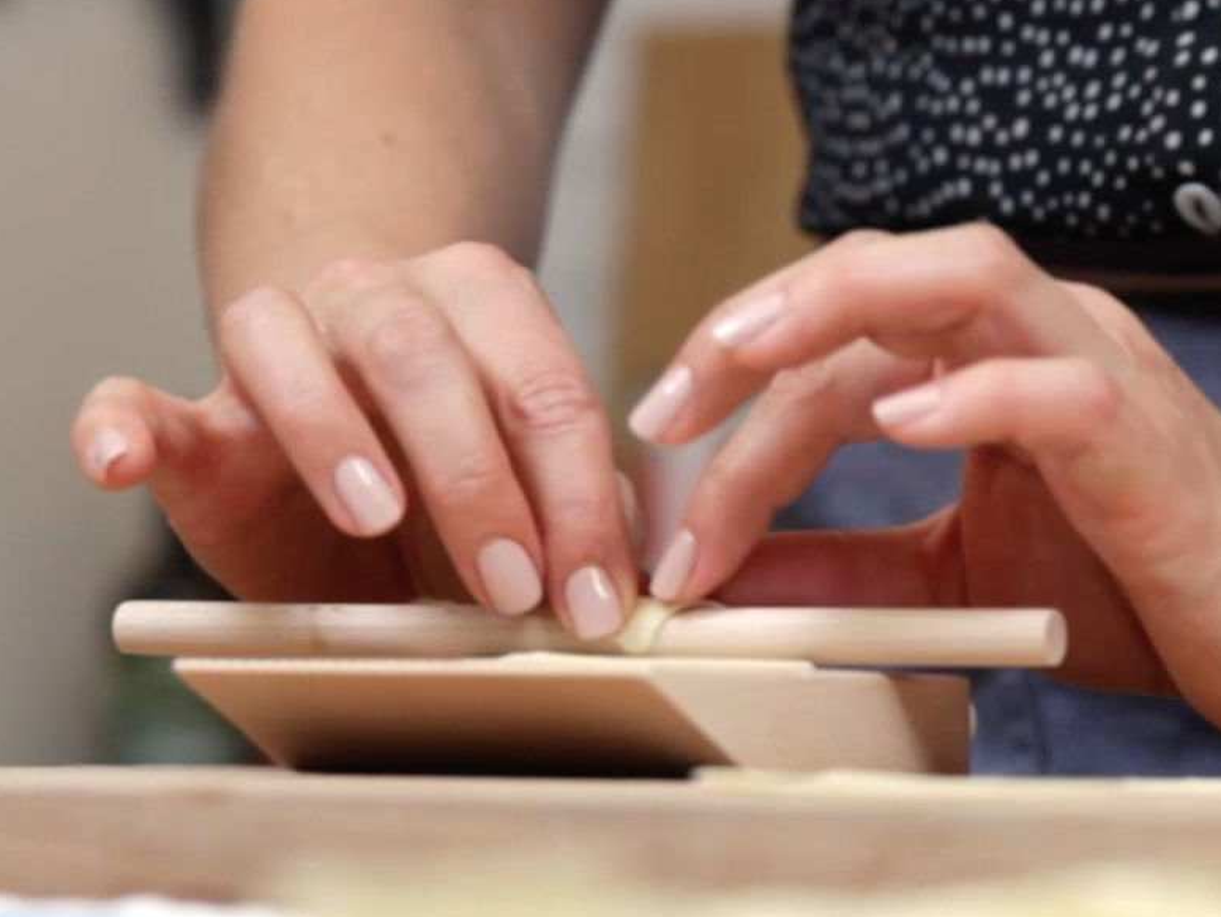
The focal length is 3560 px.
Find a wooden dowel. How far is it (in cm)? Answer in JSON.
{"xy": [546, 633], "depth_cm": 75.7}
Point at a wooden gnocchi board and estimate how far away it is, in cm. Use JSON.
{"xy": [584, 717], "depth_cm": 69.0}
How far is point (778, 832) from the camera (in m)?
0.583
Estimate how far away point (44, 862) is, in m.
0.608
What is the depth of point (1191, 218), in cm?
91.4
